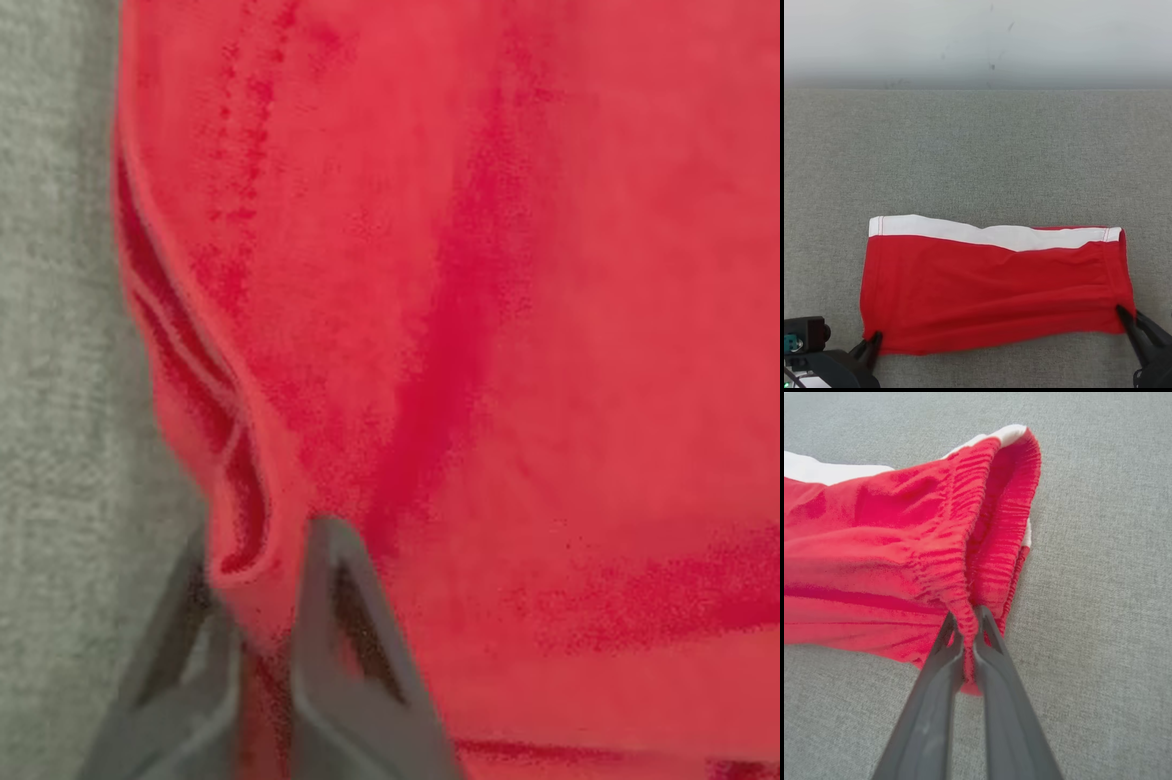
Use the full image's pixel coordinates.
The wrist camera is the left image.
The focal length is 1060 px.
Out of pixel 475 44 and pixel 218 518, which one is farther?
pixel 475 44

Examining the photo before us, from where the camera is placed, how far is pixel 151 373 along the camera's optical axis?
0.094 m

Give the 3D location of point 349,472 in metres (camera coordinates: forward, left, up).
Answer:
(0.096, 0.004, -0.007)

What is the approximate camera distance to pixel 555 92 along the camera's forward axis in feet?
0.365

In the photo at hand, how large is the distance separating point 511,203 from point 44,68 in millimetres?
48

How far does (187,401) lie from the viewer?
0.304ft

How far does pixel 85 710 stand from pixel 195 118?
55 mm

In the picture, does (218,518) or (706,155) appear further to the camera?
(706,155)

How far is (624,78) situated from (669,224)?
16 mm

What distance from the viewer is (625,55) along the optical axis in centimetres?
11.2

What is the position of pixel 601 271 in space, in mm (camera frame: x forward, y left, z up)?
(106, -20, 12)

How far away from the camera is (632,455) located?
0.335ft

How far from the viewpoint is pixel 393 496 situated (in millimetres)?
97

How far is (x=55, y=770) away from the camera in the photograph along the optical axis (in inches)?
3.43

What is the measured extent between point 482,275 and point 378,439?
0.067 feet

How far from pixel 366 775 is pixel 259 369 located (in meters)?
0.039

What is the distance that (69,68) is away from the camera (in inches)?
3.97

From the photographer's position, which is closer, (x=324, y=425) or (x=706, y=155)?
(x=324, y=425)

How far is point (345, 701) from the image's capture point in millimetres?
73

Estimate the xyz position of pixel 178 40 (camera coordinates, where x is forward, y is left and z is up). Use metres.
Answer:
(0.100, 0.021, 0.034)
